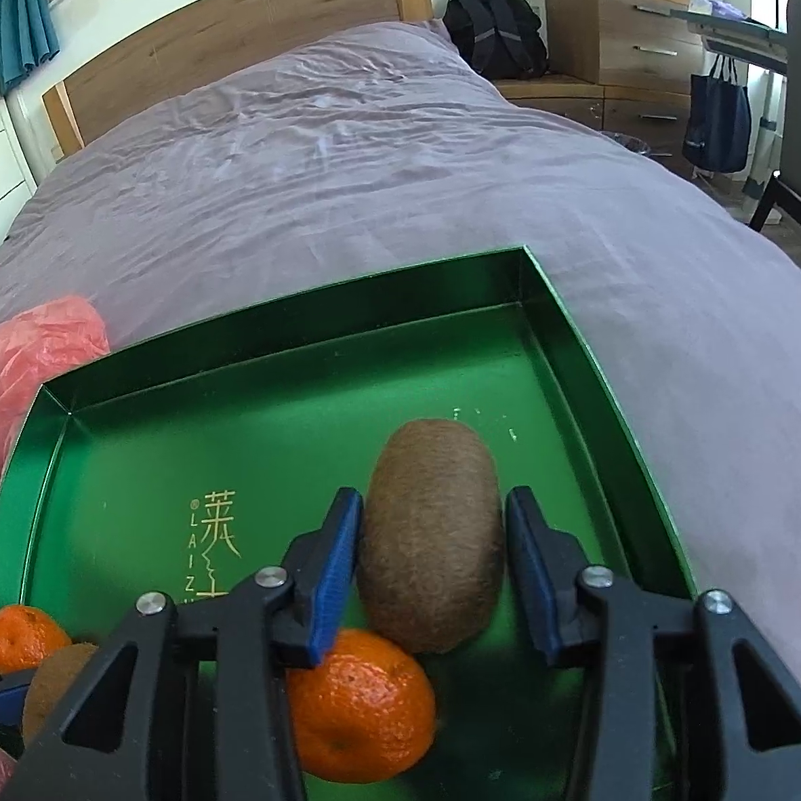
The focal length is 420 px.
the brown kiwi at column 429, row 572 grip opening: 1.5 inches
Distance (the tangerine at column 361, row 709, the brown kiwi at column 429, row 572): 1.4 inches
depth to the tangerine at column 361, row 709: 2.6 inches
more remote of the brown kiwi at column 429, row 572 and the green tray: the green tray
